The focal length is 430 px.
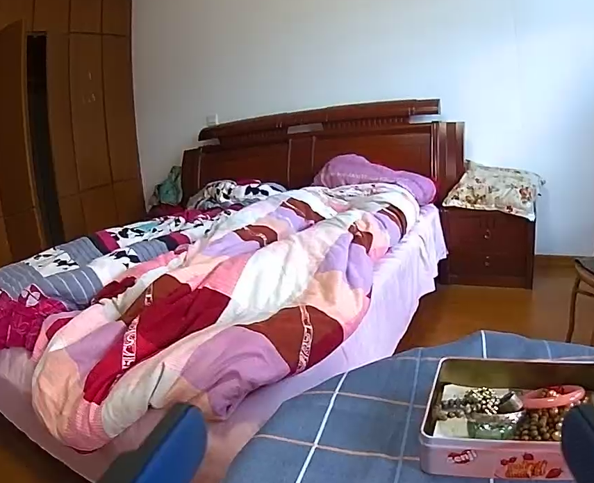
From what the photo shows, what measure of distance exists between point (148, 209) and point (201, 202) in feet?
4.078

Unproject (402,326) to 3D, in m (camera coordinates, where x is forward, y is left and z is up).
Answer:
(1.482, -0.378, -0.306)

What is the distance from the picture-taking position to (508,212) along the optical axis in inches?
79.00

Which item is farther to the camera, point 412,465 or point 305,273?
point 305,273

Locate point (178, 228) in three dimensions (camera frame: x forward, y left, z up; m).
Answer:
(1.972, 0.563, 0.069)

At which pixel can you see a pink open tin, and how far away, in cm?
(494, 463), 31.5 cm

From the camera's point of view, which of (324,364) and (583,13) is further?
(583,13)

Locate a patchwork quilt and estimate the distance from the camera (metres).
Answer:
(226, 290), 1.036 metres

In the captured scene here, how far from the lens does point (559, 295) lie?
1.938 m

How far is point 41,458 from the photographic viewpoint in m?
1.224

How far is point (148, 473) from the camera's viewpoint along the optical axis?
3.15 inches

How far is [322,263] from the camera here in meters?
1.105

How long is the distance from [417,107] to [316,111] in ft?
2.191

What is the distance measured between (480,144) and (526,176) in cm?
36.5

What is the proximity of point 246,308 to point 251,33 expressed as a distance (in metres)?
2.560

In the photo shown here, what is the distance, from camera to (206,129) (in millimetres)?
3114

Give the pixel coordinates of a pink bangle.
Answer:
(554, 394)

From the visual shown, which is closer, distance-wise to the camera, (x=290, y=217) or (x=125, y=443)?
(x=125, y=443)

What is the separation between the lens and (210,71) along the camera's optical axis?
3.129 m

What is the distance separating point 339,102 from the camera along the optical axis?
2703 mm
